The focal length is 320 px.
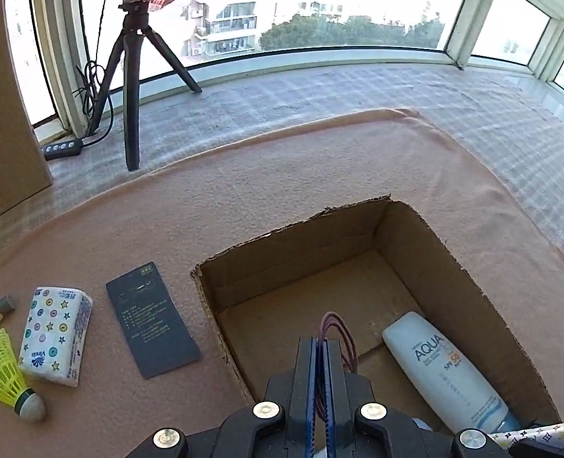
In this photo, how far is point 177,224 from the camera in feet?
0.967

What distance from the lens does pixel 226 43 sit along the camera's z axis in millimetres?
484

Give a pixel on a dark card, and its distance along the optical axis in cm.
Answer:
[153, 318], 23.4 cm

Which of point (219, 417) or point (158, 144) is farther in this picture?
point (158, 144)

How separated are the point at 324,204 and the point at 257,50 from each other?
1.222 feet

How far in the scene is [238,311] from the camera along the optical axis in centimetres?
23.7

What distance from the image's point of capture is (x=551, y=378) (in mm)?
207

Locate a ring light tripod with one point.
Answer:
[134,79]

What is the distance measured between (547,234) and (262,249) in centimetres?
39.9

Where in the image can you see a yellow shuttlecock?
[1,371]

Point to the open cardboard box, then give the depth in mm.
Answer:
(296, 240), 227 mm

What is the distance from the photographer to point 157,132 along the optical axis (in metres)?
0.394

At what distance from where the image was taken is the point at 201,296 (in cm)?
17.8

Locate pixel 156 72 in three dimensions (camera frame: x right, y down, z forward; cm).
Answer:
(-20.7, -25.5, 45.0)

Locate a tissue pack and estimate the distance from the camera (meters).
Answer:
(55,335), 0.189 meters

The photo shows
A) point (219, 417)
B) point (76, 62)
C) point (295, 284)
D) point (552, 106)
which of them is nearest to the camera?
point (219, 417)

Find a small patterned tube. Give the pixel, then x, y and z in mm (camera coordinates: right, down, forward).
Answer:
[534,434], at (115, 93, 91)

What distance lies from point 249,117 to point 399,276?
29.1cm

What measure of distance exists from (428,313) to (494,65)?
1.041 metres

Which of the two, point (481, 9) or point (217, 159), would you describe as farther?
point (481, 9)

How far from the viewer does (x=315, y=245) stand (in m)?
0.243

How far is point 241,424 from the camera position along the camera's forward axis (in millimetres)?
69

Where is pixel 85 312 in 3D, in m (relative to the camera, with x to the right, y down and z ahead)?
(-0.162, 0.062, 0.220)
